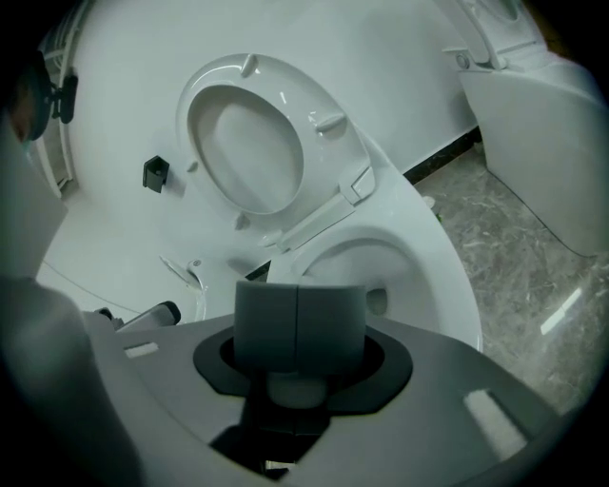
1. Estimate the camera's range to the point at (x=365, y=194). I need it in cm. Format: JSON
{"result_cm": 23.8}
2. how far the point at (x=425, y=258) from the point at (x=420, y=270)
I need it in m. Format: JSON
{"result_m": 0.016}
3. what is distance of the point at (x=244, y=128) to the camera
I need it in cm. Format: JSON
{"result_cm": 25.2}
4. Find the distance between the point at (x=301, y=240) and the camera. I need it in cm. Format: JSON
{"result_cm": 32.1}
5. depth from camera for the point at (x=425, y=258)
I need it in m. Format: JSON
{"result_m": 0.132}
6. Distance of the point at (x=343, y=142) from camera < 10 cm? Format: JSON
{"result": false}
